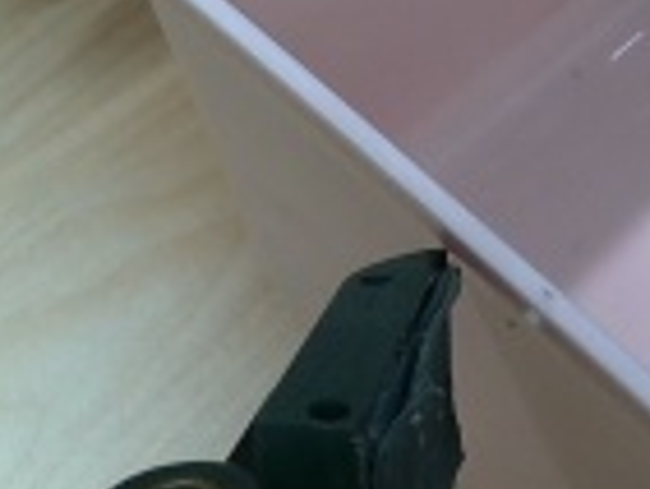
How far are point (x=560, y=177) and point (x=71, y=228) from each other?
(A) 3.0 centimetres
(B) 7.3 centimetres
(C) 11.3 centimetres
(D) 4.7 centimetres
C
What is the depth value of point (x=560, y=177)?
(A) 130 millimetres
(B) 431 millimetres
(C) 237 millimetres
C
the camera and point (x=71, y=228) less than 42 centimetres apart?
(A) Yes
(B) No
A
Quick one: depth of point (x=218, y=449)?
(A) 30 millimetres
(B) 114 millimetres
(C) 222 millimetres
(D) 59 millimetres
C
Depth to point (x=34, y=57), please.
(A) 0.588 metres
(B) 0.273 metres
B
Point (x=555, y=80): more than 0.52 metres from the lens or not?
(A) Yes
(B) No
B
